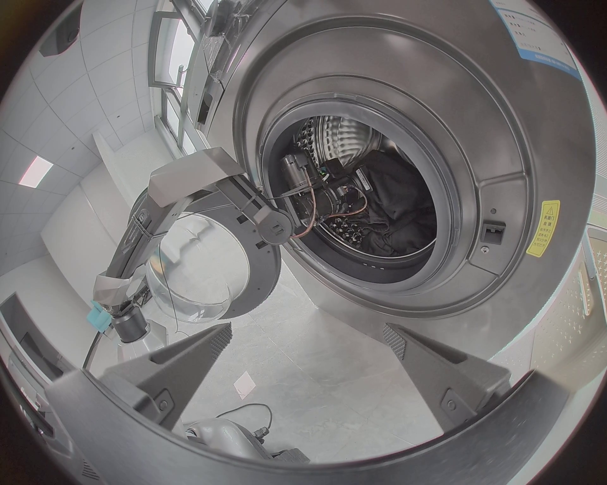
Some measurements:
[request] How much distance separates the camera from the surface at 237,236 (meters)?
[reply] Approximately 0.361 meters.
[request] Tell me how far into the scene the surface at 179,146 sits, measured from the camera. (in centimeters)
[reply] Somewhere near 241.2 centimeters.
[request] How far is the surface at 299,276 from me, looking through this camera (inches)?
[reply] The surface at 299,276 sits about 21.0 inches away.
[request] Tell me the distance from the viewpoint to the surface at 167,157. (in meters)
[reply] Approximately 2.432 meters.
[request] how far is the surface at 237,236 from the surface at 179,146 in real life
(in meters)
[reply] I get 3.555 meters.
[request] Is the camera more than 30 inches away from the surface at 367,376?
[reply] Nope
